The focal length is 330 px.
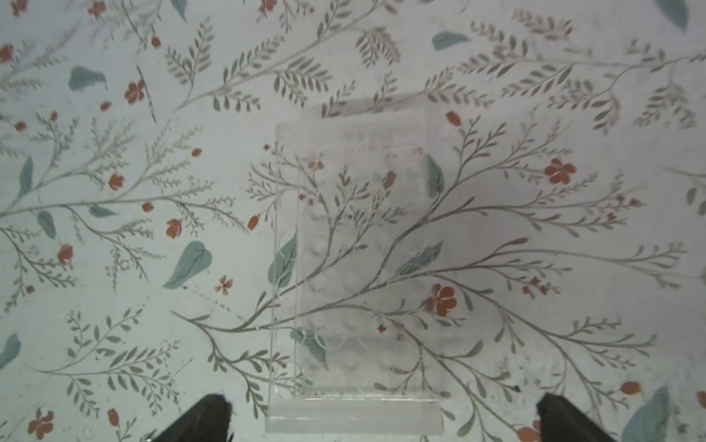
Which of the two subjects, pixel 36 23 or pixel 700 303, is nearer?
pixel 700 303

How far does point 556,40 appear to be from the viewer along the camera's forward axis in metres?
0.180

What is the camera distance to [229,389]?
0.609 feet

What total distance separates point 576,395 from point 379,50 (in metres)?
0.208

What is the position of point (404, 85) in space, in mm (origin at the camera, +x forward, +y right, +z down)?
(197, 32, -76)

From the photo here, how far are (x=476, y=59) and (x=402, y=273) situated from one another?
0.126 metres

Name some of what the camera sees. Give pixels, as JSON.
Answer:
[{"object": "clear plastic rack", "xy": [356, 273]}]

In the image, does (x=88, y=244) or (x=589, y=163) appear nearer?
(x=589, y=163)

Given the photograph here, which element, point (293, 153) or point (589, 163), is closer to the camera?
point (589, 163)

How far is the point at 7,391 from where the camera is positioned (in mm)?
220

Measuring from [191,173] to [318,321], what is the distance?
4.82 inches

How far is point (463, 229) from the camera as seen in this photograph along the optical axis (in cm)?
17.2

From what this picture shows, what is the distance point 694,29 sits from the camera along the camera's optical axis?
162mm

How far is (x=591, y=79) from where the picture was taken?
0.560 ft

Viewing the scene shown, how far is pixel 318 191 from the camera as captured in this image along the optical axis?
19.7 cm

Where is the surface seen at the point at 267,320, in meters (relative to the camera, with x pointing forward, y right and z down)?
(0.188, -0.047, 0.052)

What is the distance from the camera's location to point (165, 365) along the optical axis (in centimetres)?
19.8

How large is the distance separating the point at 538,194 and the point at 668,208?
62 mm
